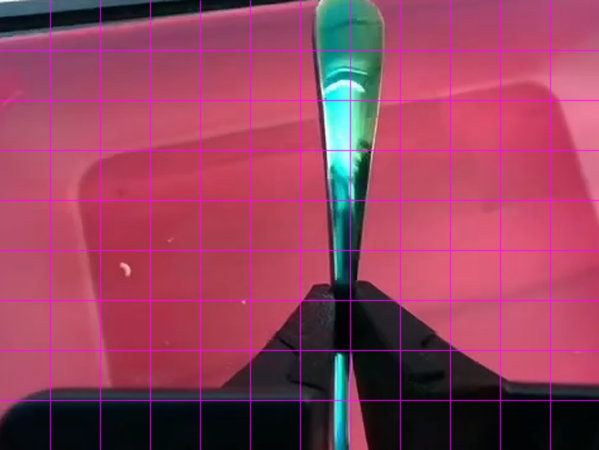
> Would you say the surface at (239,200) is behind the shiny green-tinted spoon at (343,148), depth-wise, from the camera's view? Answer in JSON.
{"result": true}
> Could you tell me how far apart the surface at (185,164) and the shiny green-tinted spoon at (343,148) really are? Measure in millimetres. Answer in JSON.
{"result_mm": 84}
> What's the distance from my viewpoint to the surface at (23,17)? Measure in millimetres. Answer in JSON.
{"result_mm": 164}
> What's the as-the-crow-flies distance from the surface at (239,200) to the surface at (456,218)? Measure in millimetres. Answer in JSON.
{"result_mm": 96}
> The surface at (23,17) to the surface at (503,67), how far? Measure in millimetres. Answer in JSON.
{"result_mm": 208}
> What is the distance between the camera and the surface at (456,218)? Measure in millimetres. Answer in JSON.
{"result_mm": 184}
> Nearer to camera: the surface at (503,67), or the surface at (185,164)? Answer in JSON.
{"result": "surface at (185,164)"}
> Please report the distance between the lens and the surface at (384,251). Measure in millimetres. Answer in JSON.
{"result_mm": 175}
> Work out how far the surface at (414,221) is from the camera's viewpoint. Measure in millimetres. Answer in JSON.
{"result_mm": 180}
